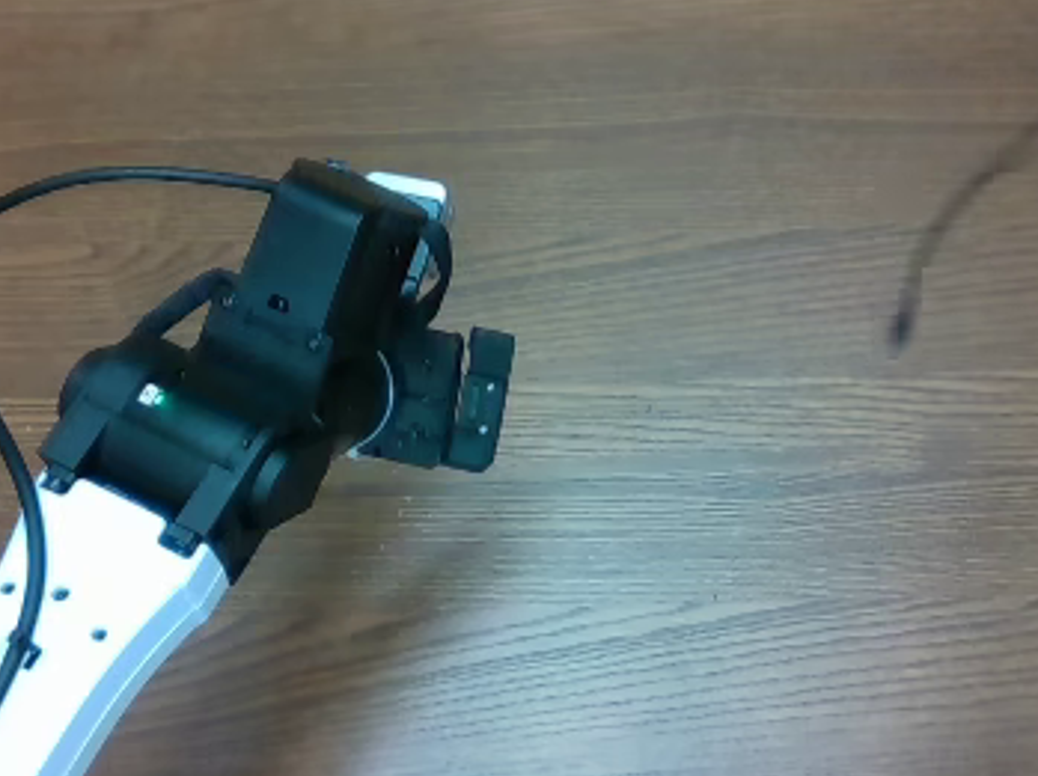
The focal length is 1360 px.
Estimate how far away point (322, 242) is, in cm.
49.5
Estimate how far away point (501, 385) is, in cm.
63.7
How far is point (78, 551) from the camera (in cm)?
43.8
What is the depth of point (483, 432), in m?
0.643
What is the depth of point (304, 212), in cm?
49.5
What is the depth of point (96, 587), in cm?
43.3
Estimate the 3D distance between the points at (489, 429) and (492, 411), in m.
0.009
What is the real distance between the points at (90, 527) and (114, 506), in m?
0.010
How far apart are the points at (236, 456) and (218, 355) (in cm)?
7.3
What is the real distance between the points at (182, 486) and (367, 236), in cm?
12.2
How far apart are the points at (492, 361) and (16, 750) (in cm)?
30.0
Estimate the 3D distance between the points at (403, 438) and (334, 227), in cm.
15.9
